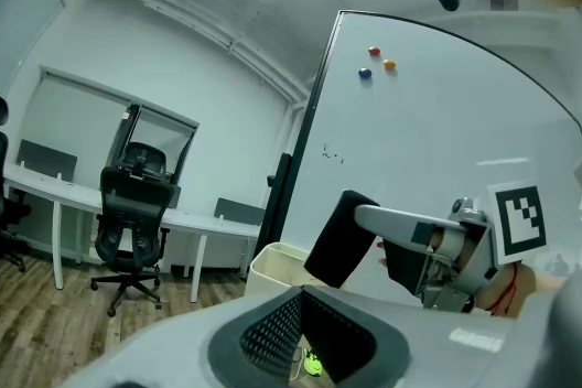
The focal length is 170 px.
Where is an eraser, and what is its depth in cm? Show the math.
Pixel: (341, 241)
Edge pixels: (324, 228), (366, 251)
Apparent span = sqrt((366 - 324)**2 + (251 - 228)**2) = 48 px
Actual span ~ 5.5 cm
Depth = focal length * actual span / apparent span = 170 * 5.5 / 48 = 19.5 cm
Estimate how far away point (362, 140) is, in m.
0.291
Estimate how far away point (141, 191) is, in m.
0.882
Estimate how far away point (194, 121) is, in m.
1.666
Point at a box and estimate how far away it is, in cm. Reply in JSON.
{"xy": [275, 262], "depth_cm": 25.6}
